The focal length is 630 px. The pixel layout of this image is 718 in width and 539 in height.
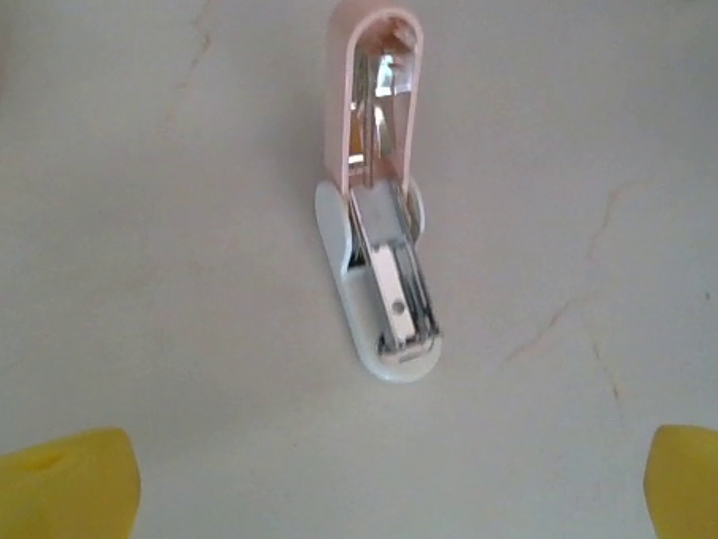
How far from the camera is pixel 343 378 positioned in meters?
0.197

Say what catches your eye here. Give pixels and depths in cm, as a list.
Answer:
- stapler (381, 237): 18.7 cm
- table (698, 260): 24.7 cm

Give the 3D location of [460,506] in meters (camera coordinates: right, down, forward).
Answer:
(0.032, 0.074, 0.198)

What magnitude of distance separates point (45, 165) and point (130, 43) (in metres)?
0.049

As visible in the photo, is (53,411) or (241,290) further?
(241,290)

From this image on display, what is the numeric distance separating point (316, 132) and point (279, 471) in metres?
0.109

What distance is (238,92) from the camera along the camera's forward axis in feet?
0.680

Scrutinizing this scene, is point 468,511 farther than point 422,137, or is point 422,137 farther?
point 422,137

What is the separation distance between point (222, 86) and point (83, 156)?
1.95 inches

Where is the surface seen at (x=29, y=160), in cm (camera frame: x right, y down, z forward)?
(-9.7, -3.2, 18.4)

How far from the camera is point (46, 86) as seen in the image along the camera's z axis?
0.190 meters

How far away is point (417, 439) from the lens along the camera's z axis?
0.199 metres

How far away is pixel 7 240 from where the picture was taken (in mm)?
178

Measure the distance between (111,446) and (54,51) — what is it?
0.497 feet

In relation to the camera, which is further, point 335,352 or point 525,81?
point 525,81

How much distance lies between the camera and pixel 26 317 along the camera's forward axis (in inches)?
6.90

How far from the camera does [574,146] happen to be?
0.242 metres

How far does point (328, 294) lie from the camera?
0.201 metres
